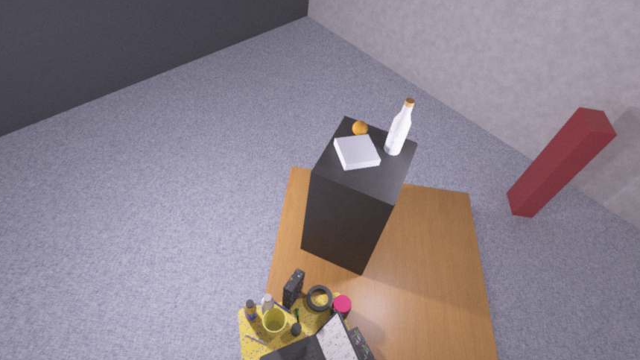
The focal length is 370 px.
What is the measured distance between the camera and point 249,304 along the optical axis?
55.09 inches

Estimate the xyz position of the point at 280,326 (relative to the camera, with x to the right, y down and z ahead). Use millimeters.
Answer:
(-157, 583, 1487)

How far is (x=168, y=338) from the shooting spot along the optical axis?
2104mm

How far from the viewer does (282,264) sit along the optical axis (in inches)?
65.12

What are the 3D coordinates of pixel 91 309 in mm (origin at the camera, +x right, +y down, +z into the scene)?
(-1316, 748, 2156)

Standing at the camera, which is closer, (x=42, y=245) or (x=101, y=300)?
(x=101, y=300)

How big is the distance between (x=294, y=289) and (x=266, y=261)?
1.081m

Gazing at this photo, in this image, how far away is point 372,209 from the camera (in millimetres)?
1284

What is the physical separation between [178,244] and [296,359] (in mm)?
1371

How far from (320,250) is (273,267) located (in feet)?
0.707

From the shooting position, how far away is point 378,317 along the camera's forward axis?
1.556 m

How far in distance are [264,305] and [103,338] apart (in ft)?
4.086

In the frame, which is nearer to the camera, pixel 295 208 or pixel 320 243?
pixel 320 243

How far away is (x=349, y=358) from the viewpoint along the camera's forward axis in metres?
1.294

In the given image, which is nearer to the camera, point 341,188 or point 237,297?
point 341,188

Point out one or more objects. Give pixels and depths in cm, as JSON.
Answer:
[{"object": "cup", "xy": [274, 321], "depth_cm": 149.5}, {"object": "ball", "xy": [360, 127], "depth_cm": 136.5}, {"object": "jar", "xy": [341, 305], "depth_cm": 146.0}, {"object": "box", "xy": [356, 152], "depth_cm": 131.1}]

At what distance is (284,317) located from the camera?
1432 millimetres

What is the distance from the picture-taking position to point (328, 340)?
1.397 metres
